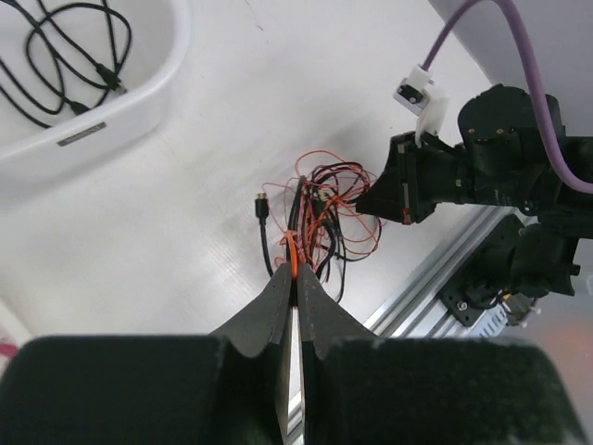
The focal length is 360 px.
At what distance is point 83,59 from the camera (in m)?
0.44

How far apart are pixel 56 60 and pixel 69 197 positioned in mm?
155

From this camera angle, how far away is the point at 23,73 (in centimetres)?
42.1

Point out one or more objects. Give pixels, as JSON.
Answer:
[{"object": "cables", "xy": [320, 218]}]

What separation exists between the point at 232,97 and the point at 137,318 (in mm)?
307

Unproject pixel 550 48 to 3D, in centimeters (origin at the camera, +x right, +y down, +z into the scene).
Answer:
(41.3, -29.4, 58.9)

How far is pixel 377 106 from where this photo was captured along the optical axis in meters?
0.55

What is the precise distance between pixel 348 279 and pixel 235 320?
1.393ft

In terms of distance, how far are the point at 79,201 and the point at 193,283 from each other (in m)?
0.16

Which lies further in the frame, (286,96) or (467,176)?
(286,96)

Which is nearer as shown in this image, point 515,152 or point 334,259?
point 515,152

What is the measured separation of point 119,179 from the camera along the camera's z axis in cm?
43.8

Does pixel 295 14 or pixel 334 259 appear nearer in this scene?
pixel 334 259

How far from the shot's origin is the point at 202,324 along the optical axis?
0.44m

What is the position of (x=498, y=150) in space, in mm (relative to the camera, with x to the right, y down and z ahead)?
(166, -65, 301)

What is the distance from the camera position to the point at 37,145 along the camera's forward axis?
11.74 inches

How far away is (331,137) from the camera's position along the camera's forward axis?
0.52 m

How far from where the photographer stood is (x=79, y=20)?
44.3 centimetres
